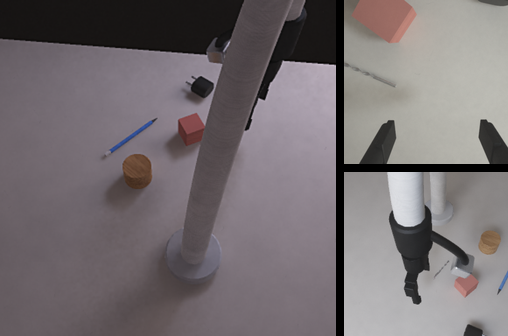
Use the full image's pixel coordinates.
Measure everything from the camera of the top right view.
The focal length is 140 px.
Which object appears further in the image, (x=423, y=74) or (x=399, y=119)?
(x=399, y=119)

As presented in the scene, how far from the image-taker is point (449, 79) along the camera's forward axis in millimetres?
178

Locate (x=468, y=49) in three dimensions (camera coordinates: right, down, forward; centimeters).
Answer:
(5.1, -3.9, 16.6)

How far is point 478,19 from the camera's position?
156 mm

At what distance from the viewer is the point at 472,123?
19.6cm

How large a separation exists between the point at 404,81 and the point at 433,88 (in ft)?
0.13

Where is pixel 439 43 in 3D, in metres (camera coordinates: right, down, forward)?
(0.016, -0.046, 0.166)

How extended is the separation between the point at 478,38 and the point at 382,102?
14.7cm

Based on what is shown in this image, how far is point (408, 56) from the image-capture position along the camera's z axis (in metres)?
0.17

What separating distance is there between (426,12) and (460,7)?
3.9cm

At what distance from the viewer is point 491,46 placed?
0.16 m

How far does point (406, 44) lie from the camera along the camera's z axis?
6.60 inches

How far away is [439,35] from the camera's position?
16.3 centimetres

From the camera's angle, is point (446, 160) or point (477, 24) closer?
point (477, 24)

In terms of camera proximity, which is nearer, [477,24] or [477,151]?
[477,24]

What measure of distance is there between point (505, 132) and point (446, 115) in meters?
0.09

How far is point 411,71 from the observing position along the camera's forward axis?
17.7 cm
